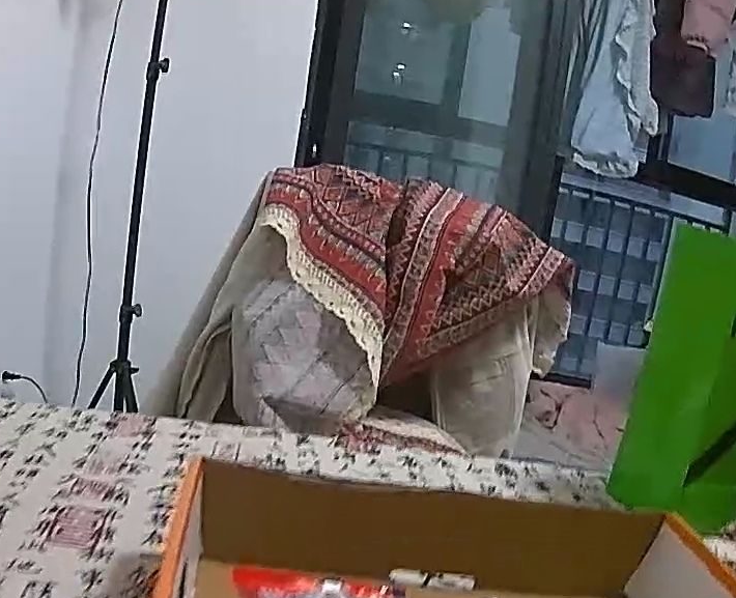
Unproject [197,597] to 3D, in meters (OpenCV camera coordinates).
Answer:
(-0.098, 0.172, 0.418)

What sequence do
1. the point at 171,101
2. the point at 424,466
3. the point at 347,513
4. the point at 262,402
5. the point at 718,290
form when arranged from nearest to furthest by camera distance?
the point at 347,513
the point at 718,290
the point at 424,466
the point at 262,402
the point at 171,101

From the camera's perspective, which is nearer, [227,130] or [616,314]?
[227,130]

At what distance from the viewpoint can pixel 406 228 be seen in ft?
4.037

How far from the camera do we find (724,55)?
2782 mm

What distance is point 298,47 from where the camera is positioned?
6.154ft

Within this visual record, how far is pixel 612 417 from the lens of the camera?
3.434m

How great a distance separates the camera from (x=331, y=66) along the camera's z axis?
6.518 feet

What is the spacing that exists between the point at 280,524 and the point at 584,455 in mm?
2792

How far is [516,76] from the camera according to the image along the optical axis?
2109 millimetres

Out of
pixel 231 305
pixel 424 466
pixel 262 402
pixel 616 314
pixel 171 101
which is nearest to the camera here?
pixel 424 466

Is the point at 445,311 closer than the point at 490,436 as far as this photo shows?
Yes

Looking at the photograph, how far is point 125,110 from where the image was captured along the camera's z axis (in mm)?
1694

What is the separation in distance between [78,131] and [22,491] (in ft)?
4.672

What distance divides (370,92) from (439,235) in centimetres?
101.7

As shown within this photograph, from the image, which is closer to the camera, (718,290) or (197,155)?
(718,290)

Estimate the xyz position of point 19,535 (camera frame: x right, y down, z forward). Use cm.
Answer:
(-22.4, 14.7, 44.5)

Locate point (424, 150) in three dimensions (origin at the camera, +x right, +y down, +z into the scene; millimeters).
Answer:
(162, -420, 2165)

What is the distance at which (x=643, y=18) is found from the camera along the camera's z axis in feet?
8.344

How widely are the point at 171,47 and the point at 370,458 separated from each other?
4.425ft

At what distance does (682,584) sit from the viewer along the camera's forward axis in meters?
0.450

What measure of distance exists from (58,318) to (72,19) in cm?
73.7

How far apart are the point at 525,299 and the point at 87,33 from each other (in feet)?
3.928
